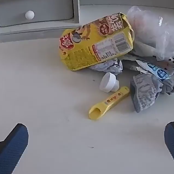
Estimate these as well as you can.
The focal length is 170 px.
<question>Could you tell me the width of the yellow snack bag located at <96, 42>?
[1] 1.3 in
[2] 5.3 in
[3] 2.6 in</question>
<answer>3</answer>
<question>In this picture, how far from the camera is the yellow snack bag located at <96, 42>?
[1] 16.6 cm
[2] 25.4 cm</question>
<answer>2</answer>
